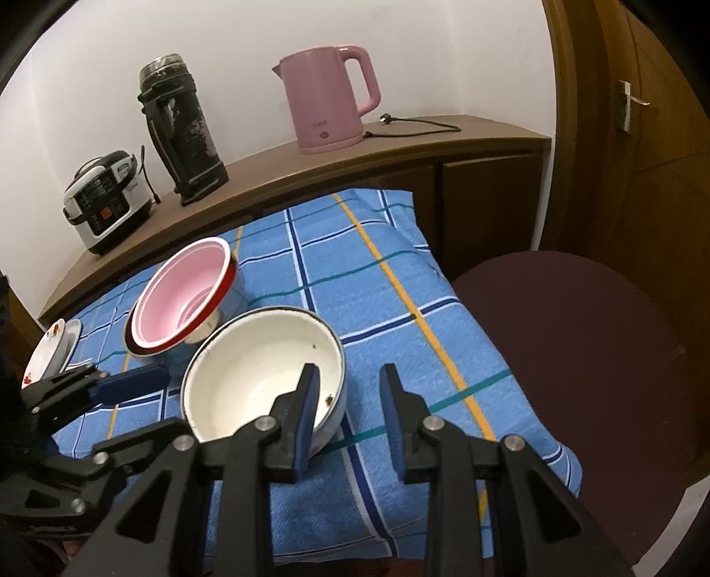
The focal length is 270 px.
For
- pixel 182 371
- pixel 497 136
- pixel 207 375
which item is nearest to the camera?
pixel 207 375

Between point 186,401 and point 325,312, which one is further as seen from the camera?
point 325,312

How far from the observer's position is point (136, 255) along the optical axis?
398 mm

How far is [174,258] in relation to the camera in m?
0.229

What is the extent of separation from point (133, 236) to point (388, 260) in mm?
538

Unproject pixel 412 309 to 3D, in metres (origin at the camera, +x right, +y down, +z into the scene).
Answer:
(0.053, 0.005, 0.217)

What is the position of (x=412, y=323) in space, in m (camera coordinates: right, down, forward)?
(0.051, 0.015, 0.208)

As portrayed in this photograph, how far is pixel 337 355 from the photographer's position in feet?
0.481

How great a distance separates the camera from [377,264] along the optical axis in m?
0.267

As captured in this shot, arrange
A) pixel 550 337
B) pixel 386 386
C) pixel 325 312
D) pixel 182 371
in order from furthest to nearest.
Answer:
pixel 550 337, pixel 325 312, pixel 182 371, pixel 386 386

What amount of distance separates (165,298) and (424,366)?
9.70 inches

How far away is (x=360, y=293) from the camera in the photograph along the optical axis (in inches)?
9.56

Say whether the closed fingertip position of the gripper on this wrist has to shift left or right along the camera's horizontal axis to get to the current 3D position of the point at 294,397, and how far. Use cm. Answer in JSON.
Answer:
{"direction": "left", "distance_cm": 2.0}

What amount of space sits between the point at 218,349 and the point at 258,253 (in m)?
0.185

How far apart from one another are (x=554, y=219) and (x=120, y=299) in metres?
0.994

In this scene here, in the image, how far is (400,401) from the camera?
0.092 m

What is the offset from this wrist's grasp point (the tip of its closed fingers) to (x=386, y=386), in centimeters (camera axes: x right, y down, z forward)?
(1.5, -0.2, -2.2)

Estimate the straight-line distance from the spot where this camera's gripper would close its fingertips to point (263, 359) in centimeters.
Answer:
7.8

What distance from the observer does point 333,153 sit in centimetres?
46.2

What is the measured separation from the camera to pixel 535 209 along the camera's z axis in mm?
590

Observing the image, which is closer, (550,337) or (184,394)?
(184,394)

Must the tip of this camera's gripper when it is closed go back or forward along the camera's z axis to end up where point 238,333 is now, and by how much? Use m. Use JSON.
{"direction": "forward", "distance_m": 0.046}

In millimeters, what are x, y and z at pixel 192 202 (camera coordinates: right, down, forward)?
(-312, -204, 457)

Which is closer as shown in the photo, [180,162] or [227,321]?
[227,321]

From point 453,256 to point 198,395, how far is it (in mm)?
593

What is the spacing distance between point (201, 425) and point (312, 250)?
22.6 centimetres

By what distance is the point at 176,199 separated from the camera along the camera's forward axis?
540mm
